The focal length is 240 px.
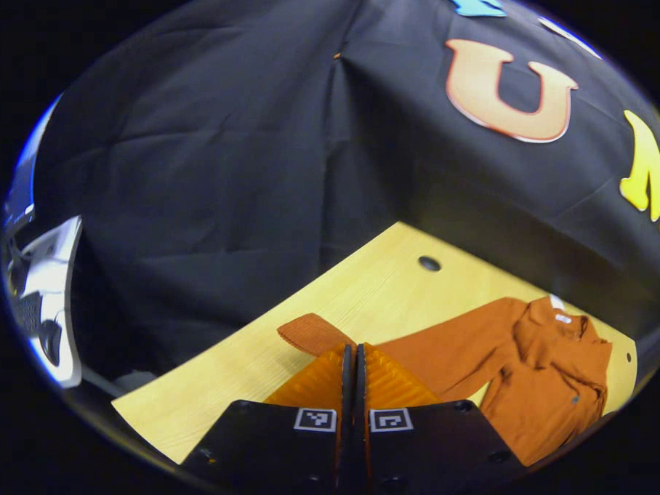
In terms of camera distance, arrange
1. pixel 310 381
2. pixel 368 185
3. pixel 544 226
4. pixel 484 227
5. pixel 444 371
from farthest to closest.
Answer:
pixel 368 185, pixel 484 227, pixel 544 226, pixel 444 371, pixel 310 381

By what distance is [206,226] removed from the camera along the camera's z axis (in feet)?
1.586

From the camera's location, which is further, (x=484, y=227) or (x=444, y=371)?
(x=484, y=227)

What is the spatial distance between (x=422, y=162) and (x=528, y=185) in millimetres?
225

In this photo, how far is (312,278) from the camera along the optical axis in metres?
0.678

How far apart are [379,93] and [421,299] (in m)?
0.491

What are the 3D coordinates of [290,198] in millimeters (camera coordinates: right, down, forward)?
(-97, -131, 541)

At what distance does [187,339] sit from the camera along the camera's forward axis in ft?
1.910

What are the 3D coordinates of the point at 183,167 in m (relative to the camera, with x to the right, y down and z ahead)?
(-0.317, -0.189, 0.395)

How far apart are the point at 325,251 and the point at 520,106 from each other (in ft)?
2.073

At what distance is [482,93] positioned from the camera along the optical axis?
285 mm

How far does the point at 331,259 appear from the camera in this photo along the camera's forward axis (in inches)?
25.36

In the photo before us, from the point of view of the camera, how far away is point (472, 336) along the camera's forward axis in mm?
259

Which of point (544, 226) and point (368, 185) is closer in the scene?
point (544, 226)

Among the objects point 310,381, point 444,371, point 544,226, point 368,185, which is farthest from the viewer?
point 368,185

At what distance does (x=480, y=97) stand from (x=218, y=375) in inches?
25.50

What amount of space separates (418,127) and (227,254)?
54.3 centimetres

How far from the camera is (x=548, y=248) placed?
31.8 centimetres

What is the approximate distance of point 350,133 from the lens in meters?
0.490

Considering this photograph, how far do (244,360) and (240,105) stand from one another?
1.669ft

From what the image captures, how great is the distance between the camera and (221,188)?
0.458 meters

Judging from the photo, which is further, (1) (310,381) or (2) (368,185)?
(2) (368,185)

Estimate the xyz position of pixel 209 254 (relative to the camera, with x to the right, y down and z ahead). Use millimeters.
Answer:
(-296, 17, 517)
